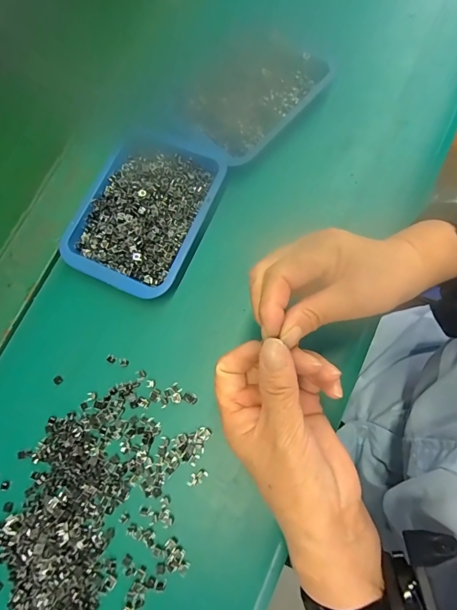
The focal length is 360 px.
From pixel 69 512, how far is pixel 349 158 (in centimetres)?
40.2

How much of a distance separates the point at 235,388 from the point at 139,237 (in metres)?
0.173

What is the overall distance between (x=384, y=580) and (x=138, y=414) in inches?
8.14

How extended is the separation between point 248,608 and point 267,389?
0.199m

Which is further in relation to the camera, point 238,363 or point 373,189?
point 373,189

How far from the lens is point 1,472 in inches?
12.37

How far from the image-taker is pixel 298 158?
1.124 ft

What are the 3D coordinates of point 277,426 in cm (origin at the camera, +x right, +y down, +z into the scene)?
(2.8, 6.9, 20.7)

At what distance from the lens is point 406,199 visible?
0.334m

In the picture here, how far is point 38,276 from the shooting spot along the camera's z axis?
0.347 meters

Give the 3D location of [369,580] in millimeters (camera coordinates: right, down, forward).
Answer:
(81, 158, 210)

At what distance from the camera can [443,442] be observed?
0.871ft

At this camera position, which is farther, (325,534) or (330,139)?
(330,139)

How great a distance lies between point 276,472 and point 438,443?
0.147 metres

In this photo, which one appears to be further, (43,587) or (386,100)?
(386,100)

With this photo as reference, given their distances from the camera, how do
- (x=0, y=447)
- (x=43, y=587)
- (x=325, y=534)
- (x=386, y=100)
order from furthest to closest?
(x=386, y=100)
(x=0, y=447)
(x=43, y=587)
(x=325, y=534)

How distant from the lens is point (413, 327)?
0.441 meters

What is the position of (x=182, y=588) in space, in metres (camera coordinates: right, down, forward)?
(-0.035, 0.218, 0.281)

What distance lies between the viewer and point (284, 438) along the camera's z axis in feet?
0.669

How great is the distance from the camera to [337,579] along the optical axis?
205 millimetres

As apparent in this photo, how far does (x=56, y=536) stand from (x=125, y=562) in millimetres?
58

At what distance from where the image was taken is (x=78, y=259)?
329 millimetres

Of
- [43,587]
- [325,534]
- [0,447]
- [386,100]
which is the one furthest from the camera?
[386,100]
